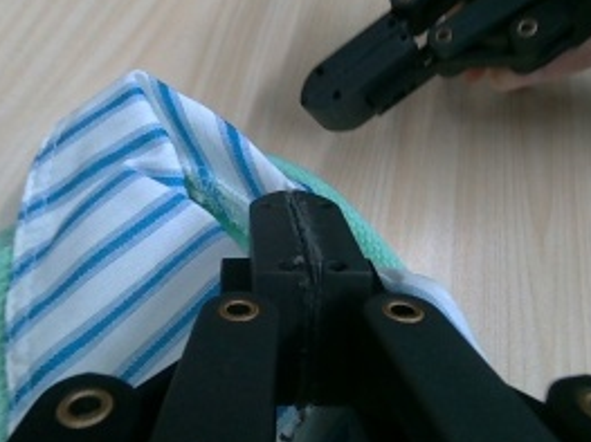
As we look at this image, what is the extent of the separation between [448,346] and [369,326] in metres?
0.010

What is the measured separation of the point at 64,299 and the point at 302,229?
5.2cm

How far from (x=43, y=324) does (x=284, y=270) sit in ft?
0.188

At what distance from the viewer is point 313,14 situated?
242 mm

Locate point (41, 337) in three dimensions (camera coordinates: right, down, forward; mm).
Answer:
(-54, 25, 99)

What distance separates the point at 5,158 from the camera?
15.8 centimetres

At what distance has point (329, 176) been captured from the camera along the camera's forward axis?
0.645 ft

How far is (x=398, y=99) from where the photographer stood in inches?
6.52

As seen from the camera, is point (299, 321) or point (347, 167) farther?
point (347, 167)

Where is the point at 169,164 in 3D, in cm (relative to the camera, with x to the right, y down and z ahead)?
(-2.8, -1.3, 10.7)

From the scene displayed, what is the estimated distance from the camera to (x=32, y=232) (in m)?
0.115

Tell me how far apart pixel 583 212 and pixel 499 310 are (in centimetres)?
7.4

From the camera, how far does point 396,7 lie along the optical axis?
0.519 feet

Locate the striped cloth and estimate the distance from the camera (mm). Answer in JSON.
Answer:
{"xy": [108, 236], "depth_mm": 98}

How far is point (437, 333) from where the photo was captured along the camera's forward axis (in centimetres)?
6.8

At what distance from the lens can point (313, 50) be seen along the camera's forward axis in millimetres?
230

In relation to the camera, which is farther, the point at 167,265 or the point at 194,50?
the point at 194,50

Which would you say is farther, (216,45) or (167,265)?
(216,45)
